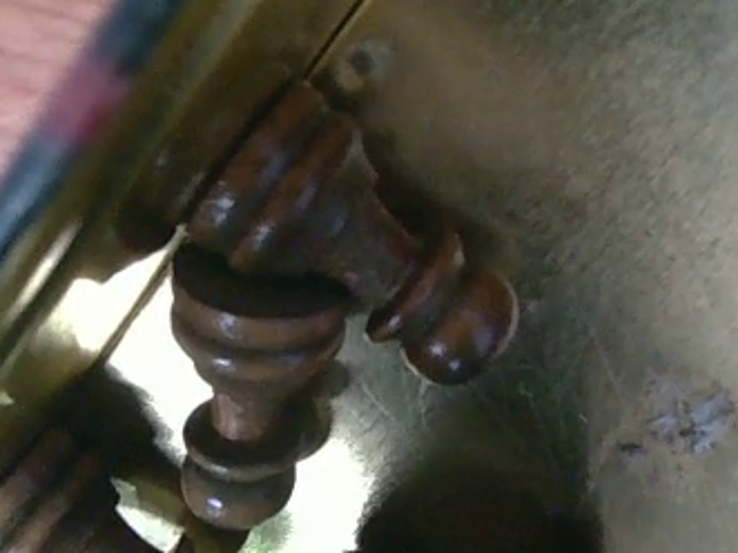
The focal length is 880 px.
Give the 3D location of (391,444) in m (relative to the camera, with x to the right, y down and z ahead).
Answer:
(0.002, 0.017, 0.091)

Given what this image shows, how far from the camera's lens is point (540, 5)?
0.07 m

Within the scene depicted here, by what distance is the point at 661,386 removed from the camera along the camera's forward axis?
0.08 metres

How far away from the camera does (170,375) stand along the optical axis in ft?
0.30

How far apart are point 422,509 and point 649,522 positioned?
2.4 centimetres

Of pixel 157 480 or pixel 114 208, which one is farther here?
pixel 157 480

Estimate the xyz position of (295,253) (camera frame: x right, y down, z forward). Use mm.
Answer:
(-6, -2, 71)

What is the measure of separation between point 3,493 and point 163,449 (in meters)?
0.02

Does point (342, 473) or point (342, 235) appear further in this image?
point (342, 473)

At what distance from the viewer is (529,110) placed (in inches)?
3.02

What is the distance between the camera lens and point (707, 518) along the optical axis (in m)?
0.09

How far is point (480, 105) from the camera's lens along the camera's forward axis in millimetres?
77

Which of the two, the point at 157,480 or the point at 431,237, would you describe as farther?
the point at 157,480

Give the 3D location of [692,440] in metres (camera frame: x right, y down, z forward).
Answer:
(0.033, 0.017, 0.085)

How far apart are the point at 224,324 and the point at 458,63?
30 millimetres

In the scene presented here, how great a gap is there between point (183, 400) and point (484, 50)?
4.7 centimetres

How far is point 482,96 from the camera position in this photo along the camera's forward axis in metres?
0.08

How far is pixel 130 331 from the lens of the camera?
3.60 inches

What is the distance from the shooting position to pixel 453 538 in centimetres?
9.4

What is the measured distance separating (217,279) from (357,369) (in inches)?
0.84
